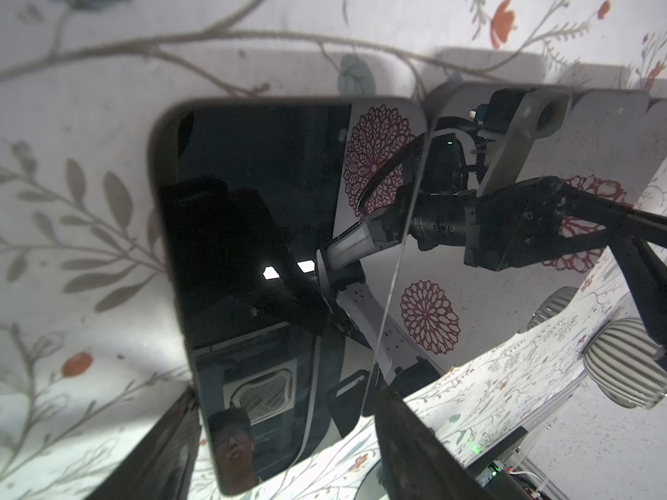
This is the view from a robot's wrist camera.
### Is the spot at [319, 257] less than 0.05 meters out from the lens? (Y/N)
N

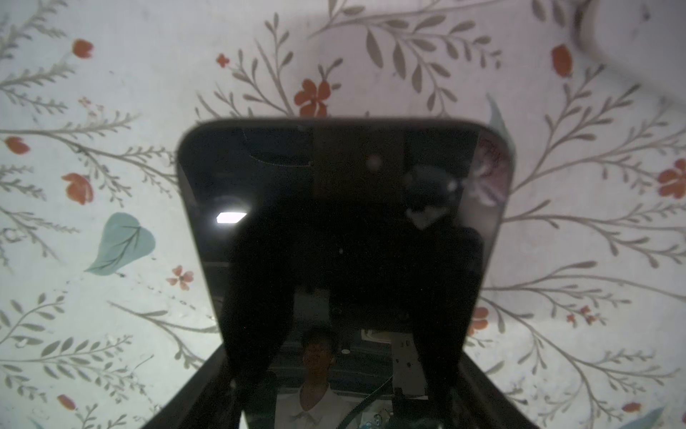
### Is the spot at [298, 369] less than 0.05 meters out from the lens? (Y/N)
N

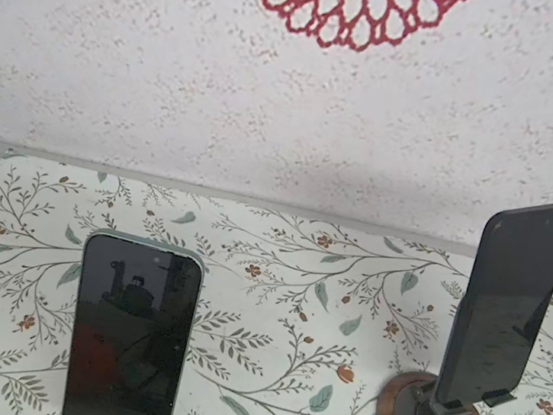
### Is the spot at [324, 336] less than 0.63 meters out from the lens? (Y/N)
Y

